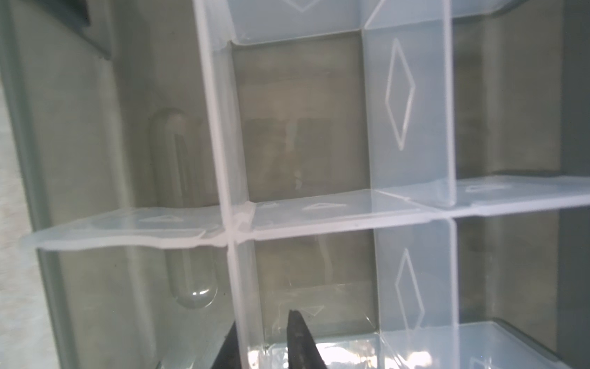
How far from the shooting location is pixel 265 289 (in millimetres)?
128

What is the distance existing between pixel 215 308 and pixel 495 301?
0.157 metres

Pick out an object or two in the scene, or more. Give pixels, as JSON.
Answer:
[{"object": "divider", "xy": [223, 148]}]

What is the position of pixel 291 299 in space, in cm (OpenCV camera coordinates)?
(-0.3, 5.9, 13.0)

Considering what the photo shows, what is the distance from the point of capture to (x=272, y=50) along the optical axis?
118 mm

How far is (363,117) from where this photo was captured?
125 mm

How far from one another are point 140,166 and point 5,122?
0.071 m

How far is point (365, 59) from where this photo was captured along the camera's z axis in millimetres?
122

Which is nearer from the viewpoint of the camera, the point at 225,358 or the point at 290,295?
the point at 225,358

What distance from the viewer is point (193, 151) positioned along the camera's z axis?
0.119 m

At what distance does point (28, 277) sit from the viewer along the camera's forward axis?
0.374 feet

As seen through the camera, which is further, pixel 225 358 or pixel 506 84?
pixel 506 84

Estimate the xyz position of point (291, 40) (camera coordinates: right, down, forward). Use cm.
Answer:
(-0.3, -6.7, 11.9)

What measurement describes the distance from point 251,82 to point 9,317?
0.180 metres

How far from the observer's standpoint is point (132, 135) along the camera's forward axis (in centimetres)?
11.5

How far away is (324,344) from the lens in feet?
0.441

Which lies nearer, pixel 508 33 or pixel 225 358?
pixel 225 358

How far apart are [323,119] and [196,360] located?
0.143m
